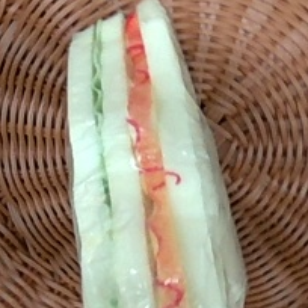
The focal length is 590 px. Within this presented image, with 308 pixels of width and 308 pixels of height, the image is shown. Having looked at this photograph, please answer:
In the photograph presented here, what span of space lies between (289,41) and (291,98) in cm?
2.7

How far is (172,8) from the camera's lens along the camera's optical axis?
0.270m

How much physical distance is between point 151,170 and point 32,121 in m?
0.102

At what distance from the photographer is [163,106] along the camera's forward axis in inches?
8.97

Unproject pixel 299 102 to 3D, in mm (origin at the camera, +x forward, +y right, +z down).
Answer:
(272, 69, -24)

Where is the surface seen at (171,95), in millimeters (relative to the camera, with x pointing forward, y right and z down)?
(230, 7, -23)

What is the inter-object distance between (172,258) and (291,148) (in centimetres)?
10.7

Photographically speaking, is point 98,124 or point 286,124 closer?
point 98,124

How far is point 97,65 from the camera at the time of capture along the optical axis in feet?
0.815

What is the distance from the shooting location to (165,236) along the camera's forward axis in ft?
0.670

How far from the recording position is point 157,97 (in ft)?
0.755

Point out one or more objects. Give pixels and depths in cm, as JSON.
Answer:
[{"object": "sandwich", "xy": [148, 204], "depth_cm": 21.1}]

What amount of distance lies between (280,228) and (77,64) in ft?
0.425

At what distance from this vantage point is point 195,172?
21.5 cm

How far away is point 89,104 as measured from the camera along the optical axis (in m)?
0.240

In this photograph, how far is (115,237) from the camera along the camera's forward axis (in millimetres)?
208

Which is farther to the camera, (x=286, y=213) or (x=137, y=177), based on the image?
(x=286, y=213)
